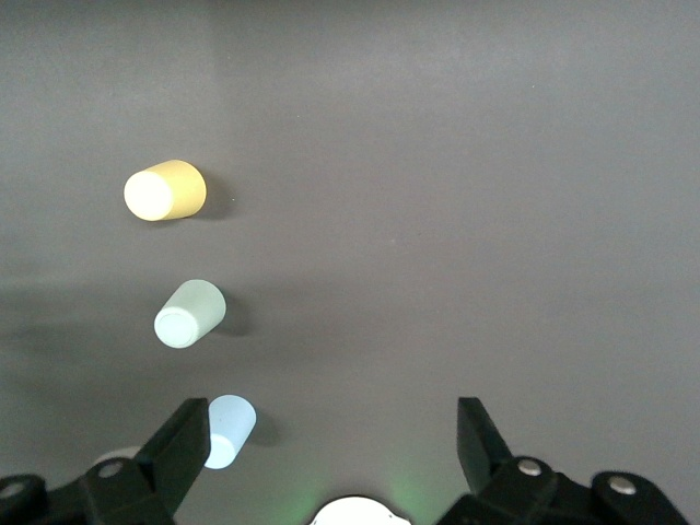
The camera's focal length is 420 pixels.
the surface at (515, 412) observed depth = 65 centimetres.
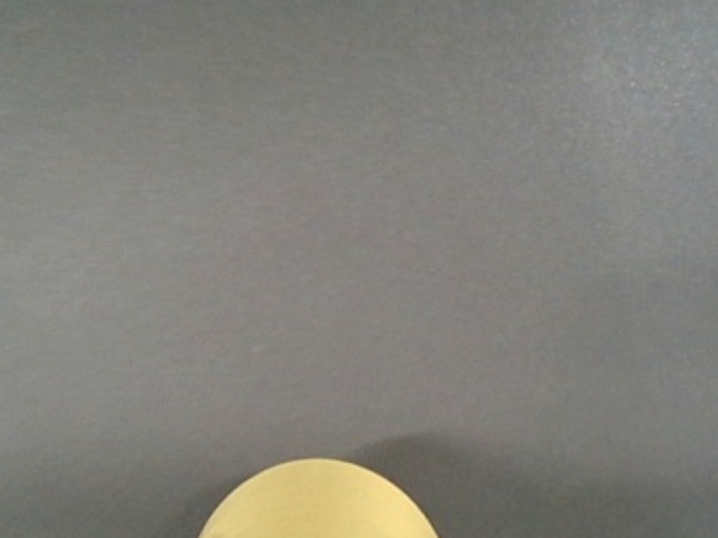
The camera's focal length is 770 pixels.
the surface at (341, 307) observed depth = 23 centimetres.
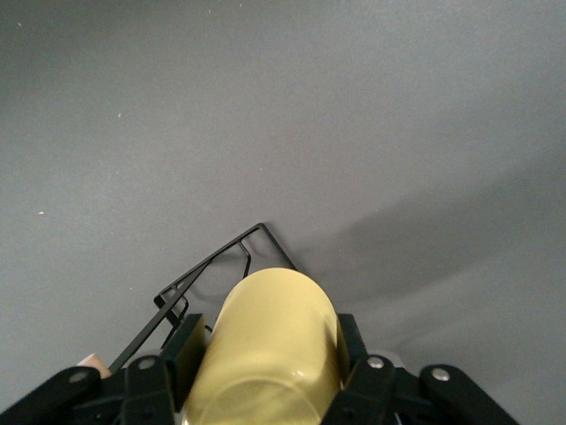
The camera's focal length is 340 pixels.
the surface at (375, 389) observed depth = 10 centimetres.
